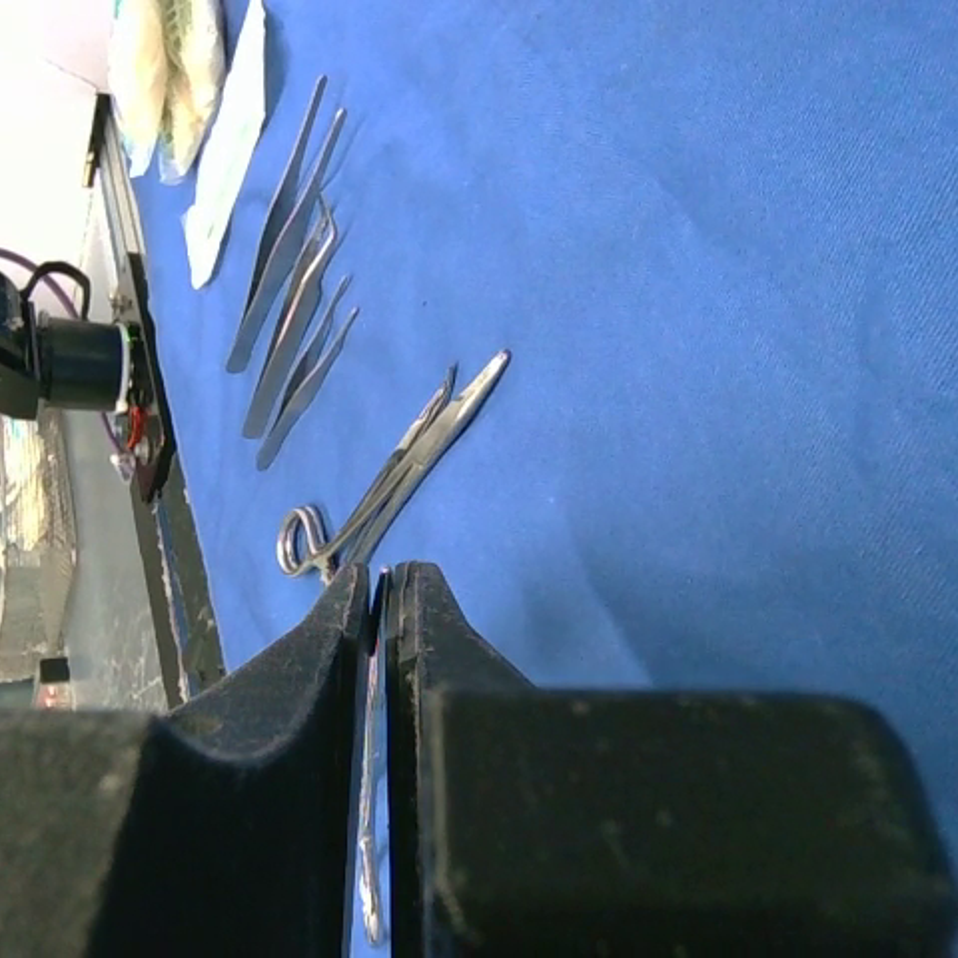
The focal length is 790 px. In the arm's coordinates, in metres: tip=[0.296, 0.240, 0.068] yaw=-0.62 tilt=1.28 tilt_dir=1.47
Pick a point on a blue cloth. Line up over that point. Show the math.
Blue cloth: at (757, 234)
Going straight down, the gripper lands at: (565, 574)
Offset right in the picture ≈ 0.053 m
Offset up in the picture ≈ 0.059 m
Picture right, in the arm's axes = (cos(yaw), sin(yaw)) = (cos(-0.62), sin(-0.62)) = (0.814, -0.581)
Picture up, in the arm's axes = (-sin(yaw), cos(yaw)) = (0.581, 0.814)
Move = offset right × picture right + offset up × picture up = 0.053 × (0.814, -0.581) + 0.059 × (0.581, 0.814) = (0.077, 0.017) m
Target = tip + move = (0.296, 0.240) + (0.077, 0.017) = (0.373, 0.257) m
Distance to move = √(0.077² + 0.017²) = 0.079 m
Lined up to begin with (within 0.02 m)? 0.079 ≥ 0.02, so no
